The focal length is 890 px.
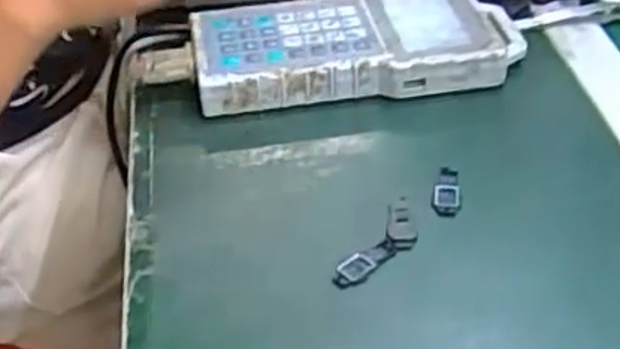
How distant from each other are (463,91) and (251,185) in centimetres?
16.1

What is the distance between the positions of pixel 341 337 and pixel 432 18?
9.89 inches

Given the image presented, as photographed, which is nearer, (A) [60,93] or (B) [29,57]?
(B) [29,57]

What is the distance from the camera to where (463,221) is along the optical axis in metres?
0.50

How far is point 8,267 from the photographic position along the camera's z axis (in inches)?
29.77

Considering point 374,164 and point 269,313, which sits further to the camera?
point 374,164

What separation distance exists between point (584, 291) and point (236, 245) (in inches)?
7.20

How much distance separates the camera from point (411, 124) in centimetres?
56.5

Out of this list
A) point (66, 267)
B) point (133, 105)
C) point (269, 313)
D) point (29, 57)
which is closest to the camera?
point (269, 313)

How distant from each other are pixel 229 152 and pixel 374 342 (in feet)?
0.54

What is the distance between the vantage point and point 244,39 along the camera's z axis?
598 millimetres

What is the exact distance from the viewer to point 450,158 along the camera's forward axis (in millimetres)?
530

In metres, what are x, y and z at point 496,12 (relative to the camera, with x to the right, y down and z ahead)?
(0.137, -0.119, 0.656)

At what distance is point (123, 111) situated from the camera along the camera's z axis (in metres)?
0.63

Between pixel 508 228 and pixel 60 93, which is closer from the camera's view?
pixel 508 228

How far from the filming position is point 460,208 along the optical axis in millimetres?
504

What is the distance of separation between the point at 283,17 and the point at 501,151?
18.2 centimetres

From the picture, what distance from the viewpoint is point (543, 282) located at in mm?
463

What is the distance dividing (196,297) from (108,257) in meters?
0.31

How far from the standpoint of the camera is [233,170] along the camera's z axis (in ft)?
1.76

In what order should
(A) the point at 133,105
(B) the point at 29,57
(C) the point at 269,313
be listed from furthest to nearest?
(A) the point at 133,105, (B) the point at 29,57, (C) the point at 269,313

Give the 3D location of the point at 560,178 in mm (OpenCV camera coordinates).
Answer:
(144, 2, 515)

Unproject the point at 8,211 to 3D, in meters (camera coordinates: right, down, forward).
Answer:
(-0.256, 0.031, 0.754)
